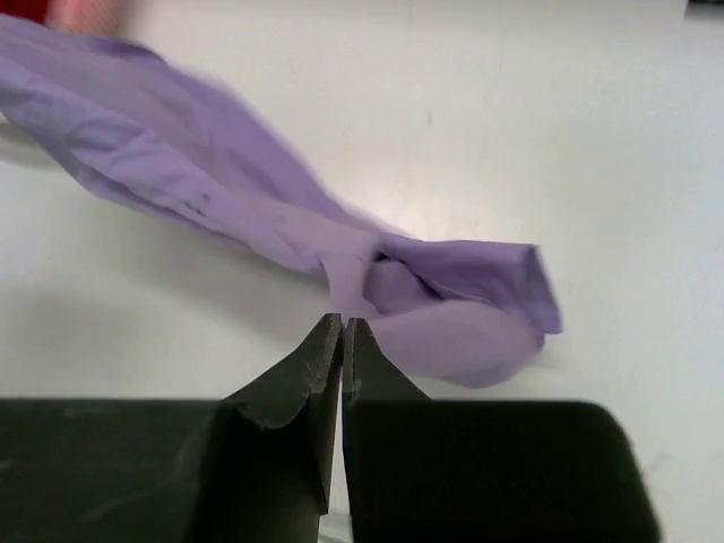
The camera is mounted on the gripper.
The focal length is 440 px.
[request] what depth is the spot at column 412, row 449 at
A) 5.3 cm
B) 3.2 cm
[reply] B) 3.2 cm
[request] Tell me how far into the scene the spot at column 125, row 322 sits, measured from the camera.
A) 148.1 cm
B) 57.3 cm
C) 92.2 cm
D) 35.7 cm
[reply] B) 57.3 cm
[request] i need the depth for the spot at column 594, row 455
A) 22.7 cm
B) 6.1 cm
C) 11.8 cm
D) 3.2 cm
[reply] D) 3.2 cm
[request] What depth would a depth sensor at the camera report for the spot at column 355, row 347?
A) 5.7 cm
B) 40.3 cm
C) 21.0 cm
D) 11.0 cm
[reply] D) 11.0 cm
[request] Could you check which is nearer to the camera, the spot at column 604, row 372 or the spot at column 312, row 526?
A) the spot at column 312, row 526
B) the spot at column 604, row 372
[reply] A) the spot at column 312, row 526
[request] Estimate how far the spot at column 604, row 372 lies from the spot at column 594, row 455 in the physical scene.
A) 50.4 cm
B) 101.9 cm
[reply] A) 50.4 cm
